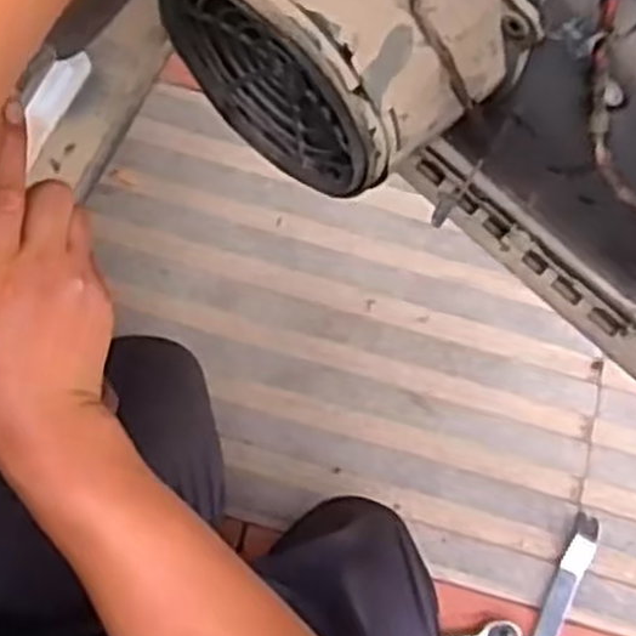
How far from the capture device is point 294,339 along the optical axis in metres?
0.995

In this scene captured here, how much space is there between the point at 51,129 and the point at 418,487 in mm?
522

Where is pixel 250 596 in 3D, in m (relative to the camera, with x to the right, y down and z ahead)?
(-0.032, 0.127, 0.436)

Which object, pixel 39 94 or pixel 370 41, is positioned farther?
pixel 39 94

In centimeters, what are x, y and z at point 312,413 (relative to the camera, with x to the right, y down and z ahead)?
(-0.9, 9.6, 97.0)

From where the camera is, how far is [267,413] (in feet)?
3.162

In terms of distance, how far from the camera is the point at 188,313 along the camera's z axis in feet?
3.270

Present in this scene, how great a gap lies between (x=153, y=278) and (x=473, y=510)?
40.9cm

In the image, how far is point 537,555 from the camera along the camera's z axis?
991mm

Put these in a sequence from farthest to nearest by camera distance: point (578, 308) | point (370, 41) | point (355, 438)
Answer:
point (355, 438), point (578, 308), point (370, 41)

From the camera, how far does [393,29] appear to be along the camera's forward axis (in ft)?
1.467

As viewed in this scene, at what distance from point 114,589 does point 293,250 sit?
2.041 ft

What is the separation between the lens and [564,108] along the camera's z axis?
523mm

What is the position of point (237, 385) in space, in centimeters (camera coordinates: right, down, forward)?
(-8.6, 6.8, 96.8)

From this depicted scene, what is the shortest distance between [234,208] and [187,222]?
2.16 inches

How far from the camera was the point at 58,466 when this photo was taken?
17.27 inches

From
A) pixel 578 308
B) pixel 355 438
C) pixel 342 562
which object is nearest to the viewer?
pixel 578 308

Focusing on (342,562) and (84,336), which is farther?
(342,562)

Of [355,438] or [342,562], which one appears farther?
[355,438]

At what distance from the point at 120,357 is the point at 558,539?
50.2 cm

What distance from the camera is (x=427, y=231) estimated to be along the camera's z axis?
38.78 inches

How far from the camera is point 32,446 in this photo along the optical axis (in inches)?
17.24

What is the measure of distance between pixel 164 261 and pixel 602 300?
0.521 metres
